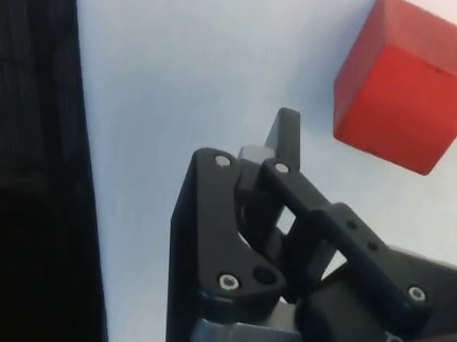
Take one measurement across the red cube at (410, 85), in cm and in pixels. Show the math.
Actual span ≈ 6.8 cm
Edge pixels: (376, 154), (444, 20)
Span in the image = sqrt((444 - 376)^2 + (154 - 20)^2) = 150 px
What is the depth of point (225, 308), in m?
0.138
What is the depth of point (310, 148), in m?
0.344
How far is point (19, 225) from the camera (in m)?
1.377
